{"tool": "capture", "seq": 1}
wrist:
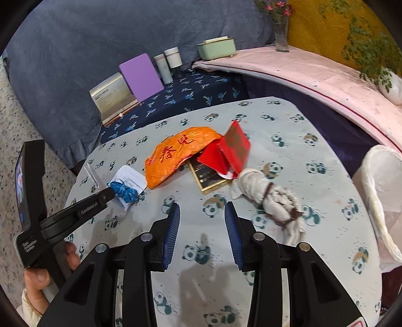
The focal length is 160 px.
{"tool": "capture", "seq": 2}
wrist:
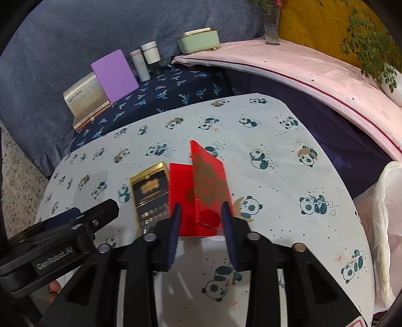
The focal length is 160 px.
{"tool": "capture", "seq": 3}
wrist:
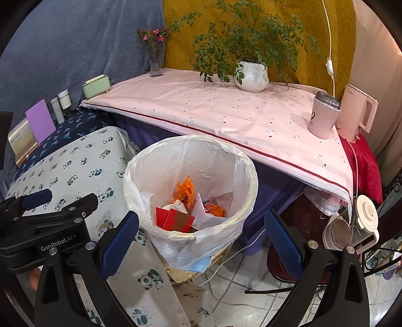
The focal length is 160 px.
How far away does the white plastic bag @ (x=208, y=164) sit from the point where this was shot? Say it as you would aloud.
forty centimetres
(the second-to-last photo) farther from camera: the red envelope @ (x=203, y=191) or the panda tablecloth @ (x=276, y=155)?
the panda tablecloth
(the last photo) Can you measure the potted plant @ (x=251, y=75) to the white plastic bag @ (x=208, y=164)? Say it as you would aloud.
forty-four centimetres
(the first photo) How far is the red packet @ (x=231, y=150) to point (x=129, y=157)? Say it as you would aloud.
twenty-six centimetres
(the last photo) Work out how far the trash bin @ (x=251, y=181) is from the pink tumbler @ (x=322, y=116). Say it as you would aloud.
thirty centimetres
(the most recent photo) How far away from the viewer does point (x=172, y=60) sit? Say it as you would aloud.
one hundred centimetres
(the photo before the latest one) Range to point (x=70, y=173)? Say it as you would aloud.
twenty-nine centimetres
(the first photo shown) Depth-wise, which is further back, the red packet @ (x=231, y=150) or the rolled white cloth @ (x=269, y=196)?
the red packet
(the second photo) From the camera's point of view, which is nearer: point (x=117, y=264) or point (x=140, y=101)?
point (x=117, y=264)
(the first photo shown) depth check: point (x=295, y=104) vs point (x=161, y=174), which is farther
point (x=295, y=104)
